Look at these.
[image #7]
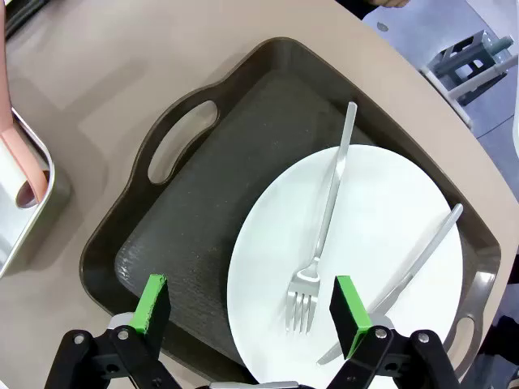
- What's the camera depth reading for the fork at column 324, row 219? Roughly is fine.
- approx. 25 cm
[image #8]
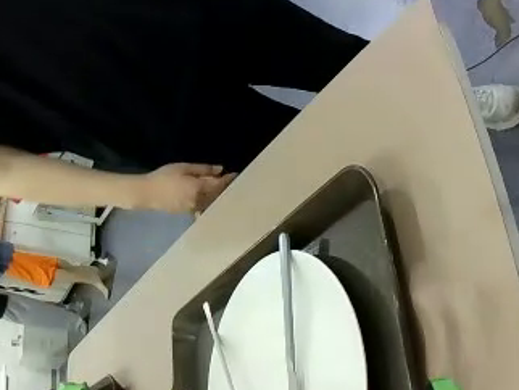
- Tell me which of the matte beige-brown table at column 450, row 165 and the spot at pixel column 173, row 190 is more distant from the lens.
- the spot at pixel column 173, row 190
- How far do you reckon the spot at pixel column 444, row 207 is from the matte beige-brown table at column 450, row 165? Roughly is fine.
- approx. 3 cm
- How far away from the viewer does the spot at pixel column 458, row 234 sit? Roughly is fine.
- approx. 38 cm
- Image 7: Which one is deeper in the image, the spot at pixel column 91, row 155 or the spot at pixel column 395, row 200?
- the spot at pixel column 395, row 200
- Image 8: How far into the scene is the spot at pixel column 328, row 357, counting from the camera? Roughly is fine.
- approx. 47 cm
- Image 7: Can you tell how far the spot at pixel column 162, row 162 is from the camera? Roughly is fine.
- approx. 24 cm
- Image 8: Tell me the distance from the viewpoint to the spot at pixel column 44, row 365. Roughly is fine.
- approx. 499 cm
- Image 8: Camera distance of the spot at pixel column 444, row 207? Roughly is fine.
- approx. 40 cm
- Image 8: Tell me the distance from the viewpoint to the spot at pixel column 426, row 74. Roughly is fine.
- approx. 44 cm
